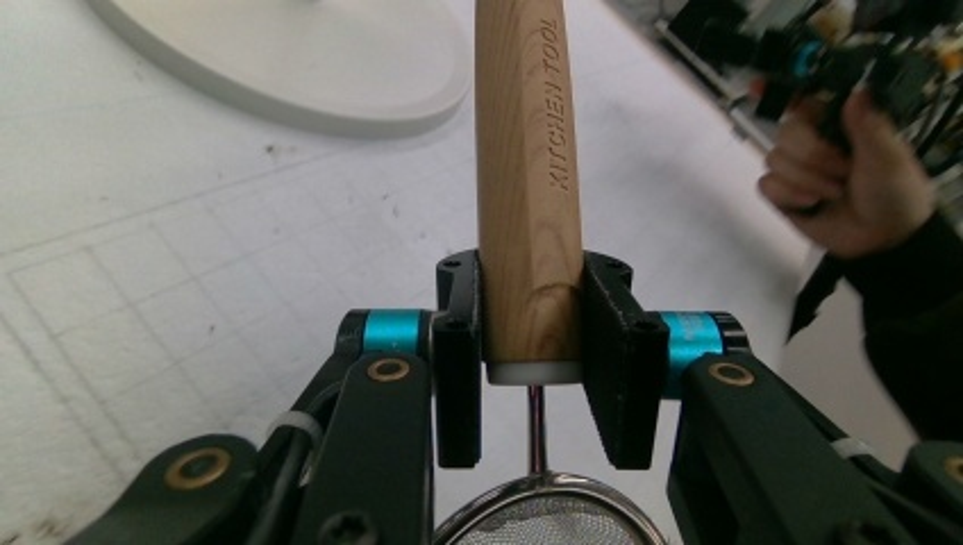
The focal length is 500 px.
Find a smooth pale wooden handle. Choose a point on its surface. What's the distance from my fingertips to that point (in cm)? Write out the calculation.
Where the fingertips would meet: pixel (523, 304), depth ≈ 11.4 cm
Smooth pale wooden handle: pixel (530, 221), depth ≈ 8.5 cm
Forward = object depth - fingertip depth = 8.5 - 11.4 = -2.9 cm
Right of the fingertips ≈ -0.1 cm
Down from the fingertips ≈ -1.6 cm
Straight-line distance = sqrt(forward^2 + right^2 + down^2) = sqrt((-2.9)^2 + (-0.1)^2 + (-1.6)^2) = 3.3 cm
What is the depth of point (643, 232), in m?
0.329
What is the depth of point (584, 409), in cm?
21.9
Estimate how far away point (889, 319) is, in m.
0.342
